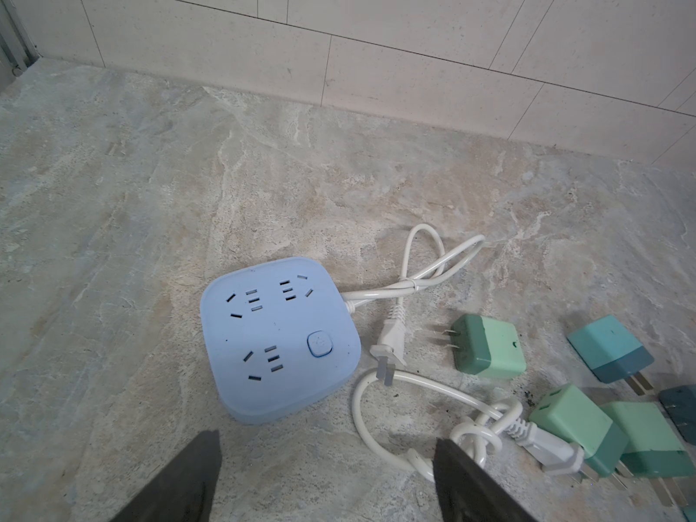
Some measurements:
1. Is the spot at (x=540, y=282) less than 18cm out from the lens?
No
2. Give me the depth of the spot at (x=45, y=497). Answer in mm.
136mm
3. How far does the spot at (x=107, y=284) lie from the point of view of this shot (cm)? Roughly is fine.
21cm
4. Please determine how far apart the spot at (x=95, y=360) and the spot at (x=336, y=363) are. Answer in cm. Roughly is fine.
16cm
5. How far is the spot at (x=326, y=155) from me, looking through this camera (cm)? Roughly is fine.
37cm
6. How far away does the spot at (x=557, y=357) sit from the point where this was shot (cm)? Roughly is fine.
28cm
